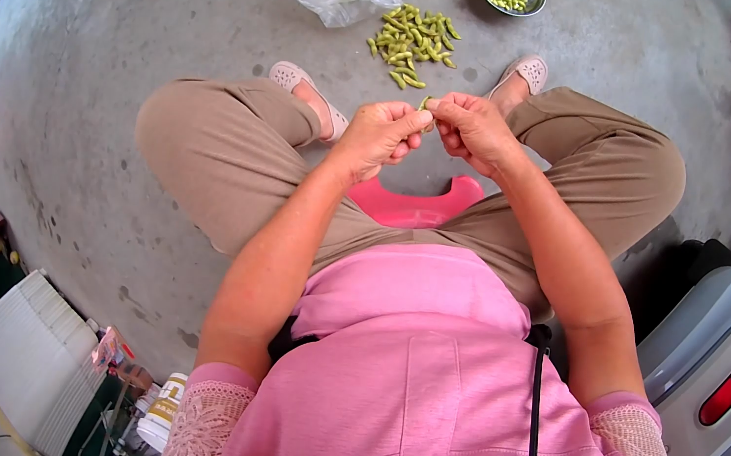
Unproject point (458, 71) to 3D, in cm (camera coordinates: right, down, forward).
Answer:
(18.6, -32.9, 55.0)

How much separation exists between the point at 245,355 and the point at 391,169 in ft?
1.654

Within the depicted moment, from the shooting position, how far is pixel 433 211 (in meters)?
0.469

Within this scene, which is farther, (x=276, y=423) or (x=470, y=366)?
(x=470, y=366)

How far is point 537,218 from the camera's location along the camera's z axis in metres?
0.264

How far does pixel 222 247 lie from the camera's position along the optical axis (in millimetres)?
311

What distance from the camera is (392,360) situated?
0.653 ft

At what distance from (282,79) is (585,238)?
0.581 m

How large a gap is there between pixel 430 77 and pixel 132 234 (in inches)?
38.63

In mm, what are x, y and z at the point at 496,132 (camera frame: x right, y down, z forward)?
(124, -94, 263)

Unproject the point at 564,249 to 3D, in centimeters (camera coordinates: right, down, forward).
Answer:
(19.3, 1.9, 25.0)

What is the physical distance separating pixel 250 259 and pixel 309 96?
0.375 m

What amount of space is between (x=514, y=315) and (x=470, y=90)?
1.562ft

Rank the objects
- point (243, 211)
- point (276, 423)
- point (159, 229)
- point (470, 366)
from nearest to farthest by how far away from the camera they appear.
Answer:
point (276, 423) < point (470, 366) < point (243, 211) < point (159, 229)

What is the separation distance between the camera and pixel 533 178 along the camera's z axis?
10.26 inches

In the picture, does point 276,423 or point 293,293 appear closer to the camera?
point 276,423

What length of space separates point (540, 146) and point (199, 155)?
45.2 cm

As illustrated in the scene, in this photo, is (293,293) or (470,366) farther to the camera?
(293,293)

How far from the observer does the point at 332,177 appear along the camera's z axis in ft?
0.934

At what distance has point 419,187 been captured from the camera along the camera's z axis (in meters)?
0.659

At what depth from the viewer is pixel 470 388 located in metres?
0.169

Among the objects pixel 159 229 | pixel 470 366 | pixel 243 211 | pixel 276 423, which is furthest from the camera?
pixel 159 229

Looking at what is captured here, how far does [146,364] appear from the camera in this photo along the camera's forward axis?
3.884 feet
